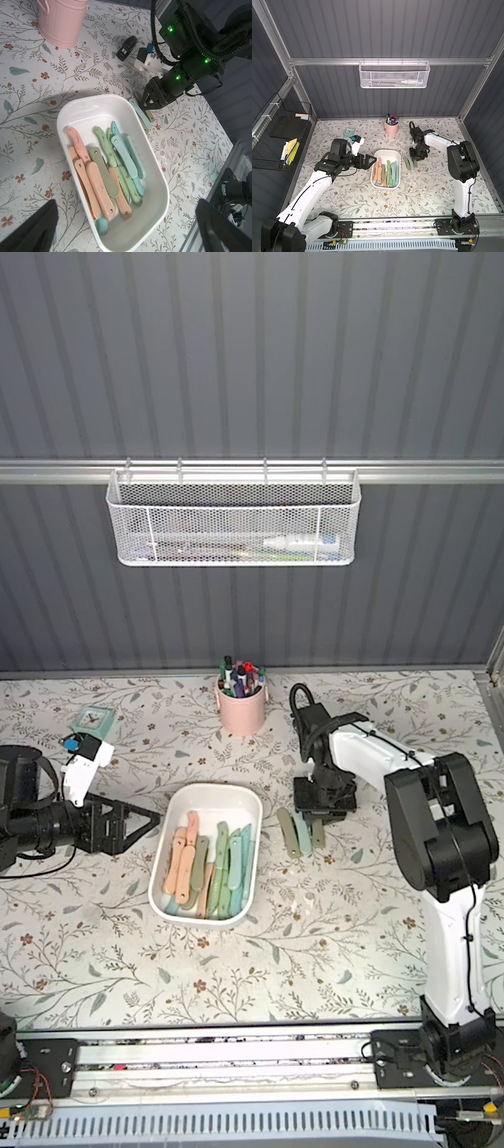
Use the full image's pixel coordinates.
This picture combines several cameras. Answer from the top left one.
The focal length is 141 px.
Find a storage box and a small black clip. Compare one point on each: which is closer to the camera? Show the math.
Storage box: at (91, 99), depth ≈ 27.4 cm
Small black clip: at (126, 47), depth ≈ 42.4 cm
Depths: 27.4 < 42.4
Closer to the camera: storage box
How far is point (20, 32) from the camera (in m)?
0.306
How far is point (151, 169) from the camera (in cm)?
31.0
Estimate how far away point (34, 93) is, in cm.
27.8
